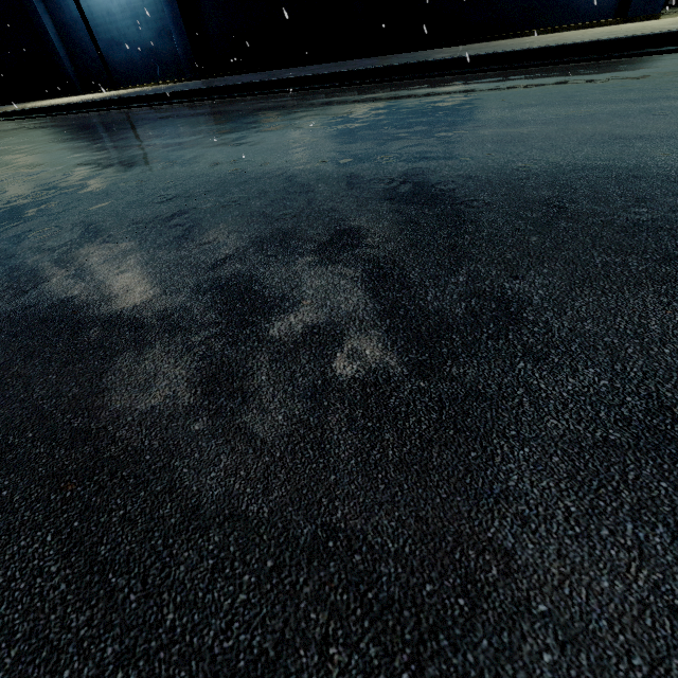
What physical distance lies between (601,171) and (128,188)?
3968 mm

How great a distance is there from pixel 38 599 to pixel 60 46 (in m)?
31.7

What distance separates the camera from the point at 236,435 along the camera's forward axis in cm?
100

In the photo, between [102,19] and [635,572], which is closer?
[635,572]

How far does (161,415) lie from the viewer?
1.09 metres

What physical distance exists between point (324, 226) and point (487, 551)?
5.99ft

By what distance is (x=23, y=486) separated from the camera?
96 cm

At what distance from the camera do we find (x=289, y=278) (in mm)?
1657

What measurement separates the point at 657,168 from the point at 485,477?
8.35 ft

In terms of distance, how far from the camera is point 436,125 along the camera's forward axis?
382cm

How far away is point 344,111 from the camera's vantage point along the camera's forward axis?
534cm

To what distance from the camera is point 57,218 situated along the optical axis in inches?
112

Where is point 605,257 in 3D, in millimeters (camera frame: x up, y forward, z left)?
(352, 1472, -1157)

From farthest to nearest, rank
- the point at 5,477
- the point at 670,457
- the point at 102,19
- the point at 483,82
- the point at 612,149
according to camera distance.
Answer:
the point at 102,19
the point at 483,82
the point at 612,149
the point at 5,477
the point at 670,457

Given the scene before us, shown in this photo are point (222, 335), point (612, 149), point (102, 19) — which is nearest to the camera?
point (222, 335)

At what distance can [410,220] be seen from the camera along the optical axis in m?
1.99

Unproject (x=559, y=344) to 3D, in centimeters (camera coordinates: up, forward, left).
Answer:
(-2, 112, -73)

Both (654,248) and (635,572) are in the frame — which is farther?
(654,248)

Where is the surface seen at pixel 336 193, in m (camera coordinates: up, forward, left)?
(1.08, 2.51, 0.02)

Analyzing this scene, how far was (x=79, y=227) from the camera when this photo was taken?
2.61 metres

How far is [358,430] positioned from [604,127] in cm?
370

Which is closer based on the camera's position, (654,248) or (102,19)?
(654,248)

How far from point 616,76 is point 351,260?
19.7ft
